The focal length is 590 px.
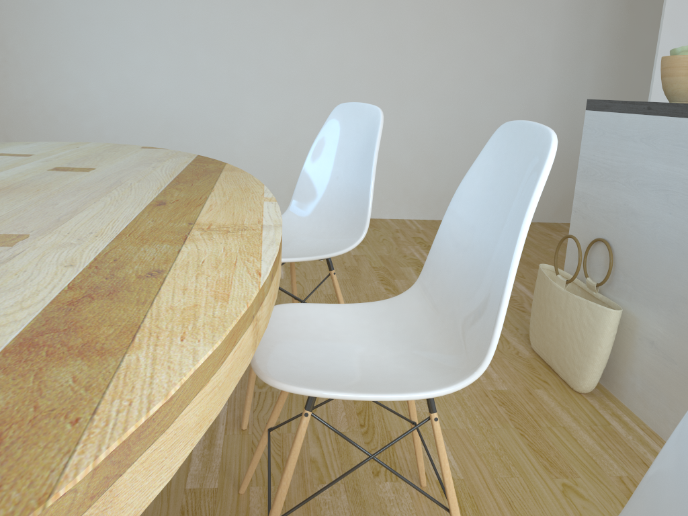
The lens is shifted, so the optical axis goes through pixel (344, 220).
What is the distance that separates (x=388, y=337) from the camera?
3.97 feet

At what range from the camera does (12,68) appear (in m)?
3.95

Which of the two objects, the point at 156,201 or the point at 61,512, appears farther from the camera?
the point at 156,201

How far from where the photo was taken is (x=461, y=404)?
6.08 feet

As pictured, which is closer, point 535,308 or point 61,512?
point 61,512

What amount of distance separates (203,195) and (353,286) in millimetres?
1838

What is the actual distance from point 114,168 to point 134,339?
1.03 m

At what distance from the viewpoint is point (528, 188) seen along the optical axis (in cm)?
100

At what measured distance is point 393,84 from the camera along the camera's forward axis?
14.1 feet

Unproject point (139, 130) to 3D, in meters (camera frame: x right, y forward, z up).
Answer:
(-1.42, 4.14, 0.62)

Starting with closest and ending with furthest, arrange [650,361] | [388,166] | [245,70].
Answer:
[650,361], [245,70], [388,166]

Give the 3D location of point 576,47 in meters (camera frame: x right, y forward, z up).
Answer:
(1.71, 4.39, 1.28)

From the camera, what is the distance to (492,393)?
1933mm

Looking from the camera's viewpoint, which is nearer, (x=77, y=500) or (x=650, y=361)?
(x=77, y=500)

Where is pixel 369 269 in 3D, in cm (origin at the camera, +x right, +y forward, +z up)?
(14, 321, -26)

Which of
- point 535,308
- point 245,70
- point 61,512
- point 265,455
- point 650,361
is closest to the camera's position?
point 61,512

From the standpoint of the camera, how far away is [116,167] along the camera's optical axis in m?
1.44

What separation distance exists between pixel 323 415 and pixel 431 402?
779mm

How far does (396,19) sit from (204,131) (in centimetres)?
156

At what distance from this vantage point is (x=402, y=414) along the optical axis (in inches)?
70.1

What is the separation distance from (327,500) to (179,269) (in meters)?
0.94

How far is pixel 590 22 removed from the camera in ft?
14.3

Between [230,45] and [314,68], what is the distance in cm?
60
